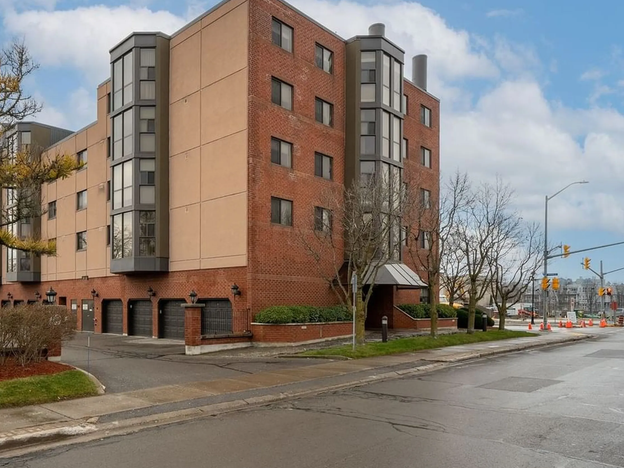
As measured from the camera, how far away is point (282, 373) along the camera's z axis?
50.9ft

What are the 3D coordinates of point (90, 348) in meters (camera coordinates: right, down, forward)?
(-9.34, 4.83, 22.97)

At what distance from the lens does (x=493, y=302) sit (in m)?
37.9

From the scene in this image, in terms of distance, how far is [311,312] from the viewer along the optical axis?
84.6 ft

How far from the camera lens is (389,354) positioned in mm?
21138

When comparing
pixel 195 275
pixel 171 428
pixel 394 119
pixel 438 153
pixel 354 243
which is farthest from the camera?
pixel 438 153

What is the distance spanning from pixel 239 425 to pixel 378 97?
82.1ft

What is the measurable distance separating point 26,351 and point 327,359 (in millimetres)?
9575

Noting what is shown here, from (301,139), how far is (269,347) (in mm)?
10371

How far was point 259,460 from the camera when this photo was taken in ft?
23.3

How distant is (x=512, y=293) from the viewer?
124 ft

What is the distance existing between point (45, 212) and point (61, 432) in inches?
1434

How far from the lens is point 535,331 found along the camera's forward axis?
40.3 m

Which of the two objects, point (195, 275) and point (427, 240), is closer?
point (195, 275)

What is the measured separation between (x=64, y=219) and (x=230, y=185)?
19.3 m

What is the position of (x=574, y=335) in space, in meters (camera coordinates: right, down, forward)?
(15.31, 6.04, 36.47)

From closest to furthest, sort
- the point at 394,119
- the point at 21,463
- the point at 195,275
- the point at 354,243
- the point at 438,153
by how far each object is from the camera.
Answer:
the point at 21,463
the point at 354,243
the point at 195,275
the point at 394,119
the point at 438,153

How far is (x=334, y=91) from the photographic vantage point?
30.6m

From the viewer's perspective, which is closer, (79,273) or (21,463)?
(21,463)

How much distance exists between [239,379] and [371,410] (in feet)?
14.7

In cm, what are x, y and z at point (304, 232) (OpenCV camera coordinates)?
(-45, -7, 2716)

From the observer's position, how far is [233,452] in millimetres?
7474

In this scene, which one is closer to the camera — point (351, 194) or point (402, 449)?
point (402, 449)
